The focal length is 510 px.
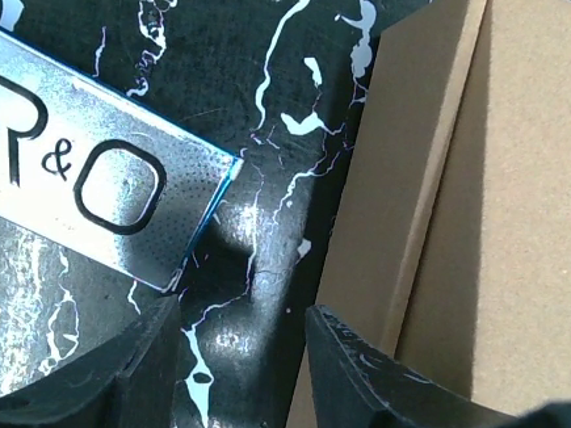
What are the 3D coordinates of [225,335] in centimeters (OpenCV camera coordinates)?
(-2.4, 4.8, 19.9)

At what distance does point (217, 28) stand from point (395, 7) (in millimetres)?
70

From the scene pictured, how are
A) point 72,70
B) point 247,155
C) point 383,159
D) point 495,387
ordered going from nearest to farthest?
point 495,387 → point 72,70 → point 383,159 → point 247,155

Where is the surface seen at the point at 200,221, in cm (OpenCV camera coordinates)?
(-2.6, 0.2, 15.4)

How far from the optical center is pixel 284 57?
0.196m

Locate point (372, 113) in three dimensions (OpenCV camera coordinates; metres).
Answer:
(0.032, -0.037, 0.194)

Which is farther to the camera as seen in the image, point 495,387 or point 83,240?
point 83,240

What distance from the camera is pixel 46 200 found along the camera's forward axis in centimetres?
14.2

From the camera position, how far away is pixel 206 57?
0.189 meters

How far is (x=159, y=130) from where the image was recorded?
0.149m

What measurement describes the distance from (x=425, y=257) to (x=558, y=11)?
0.077 m

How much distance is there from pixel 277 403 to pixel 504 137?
0.135 meters

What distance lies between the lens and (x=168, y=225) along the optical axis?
0.498 feet

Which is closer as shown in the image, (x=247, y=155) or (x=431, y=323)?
(x=431, y=323)

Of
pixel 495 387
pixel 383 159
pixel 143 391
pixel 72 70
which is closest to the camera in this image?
pixel 143 391

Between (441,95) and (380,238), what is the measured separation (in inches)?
1.81

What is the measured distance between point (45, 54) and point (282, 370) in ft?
0.467

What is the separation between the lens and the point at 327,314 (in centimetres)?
13.1

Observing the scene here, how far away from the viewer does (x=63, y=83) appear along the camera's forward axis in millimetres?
141

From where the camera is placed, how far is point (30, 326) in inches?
7.09

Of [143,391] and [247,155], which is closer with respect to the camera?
[143,391]

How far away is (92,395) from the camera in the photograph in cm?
7.1

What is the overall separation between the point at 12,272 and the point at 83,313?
0.095ft
